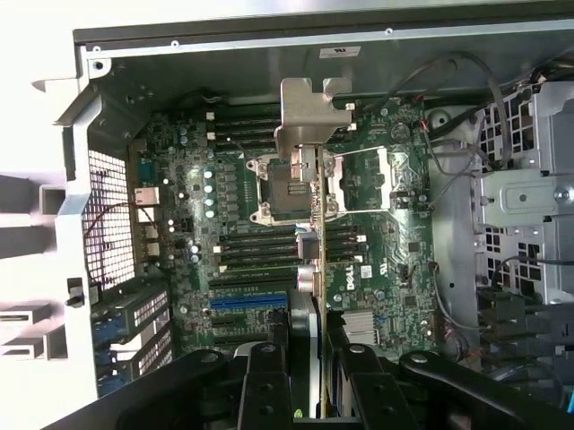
What's the range from the camera to the surface at (226, 87)? -> 32.8 cm
Which is nearest the camera out of the surface at (284, 335) and the surface at (343, 51)? -> the surface at (284, 335)
How far apart, point to point, are the surface at (284, 335) and the surface at (31, 321)? -> 36.0 cm
